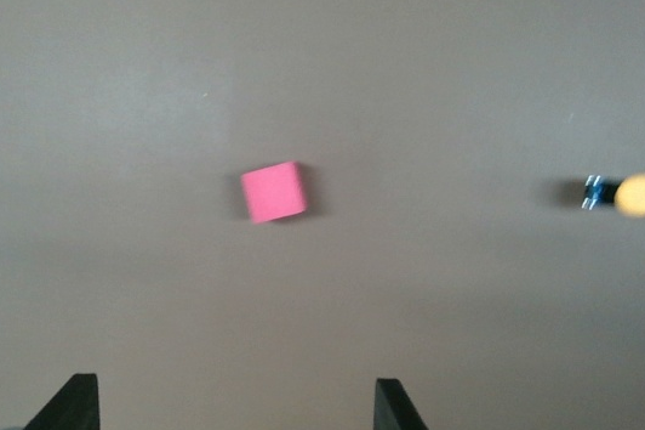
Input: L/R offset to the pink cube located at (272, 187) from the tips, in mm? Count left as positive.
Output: -16
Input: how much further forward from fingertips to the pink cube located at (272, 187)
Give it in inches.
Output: 15.1
